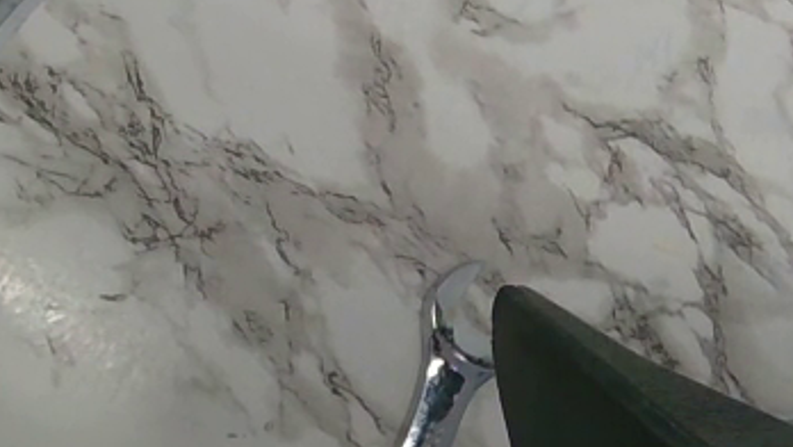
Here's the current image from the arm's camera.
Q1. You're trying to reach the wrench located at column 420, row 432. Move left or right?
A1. right

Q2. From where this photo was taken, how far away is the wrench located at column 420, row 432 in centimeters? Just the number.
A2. 34.2

